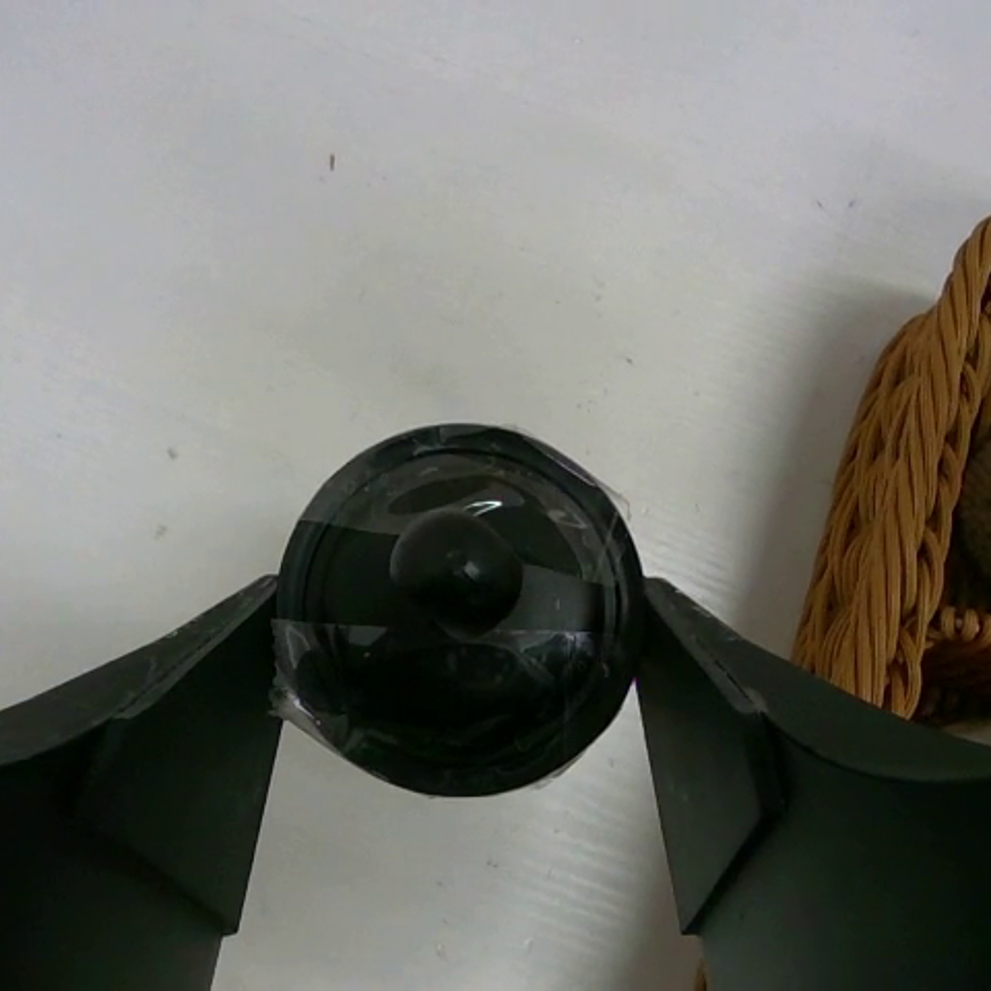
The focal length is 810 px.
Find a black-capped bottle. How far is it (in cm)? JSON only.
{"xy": [457, 568], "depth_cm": 11.0}
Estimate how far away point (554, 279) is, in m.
0.265
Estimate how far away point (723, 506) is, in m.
0.250
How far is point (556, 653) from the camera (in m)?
0.125
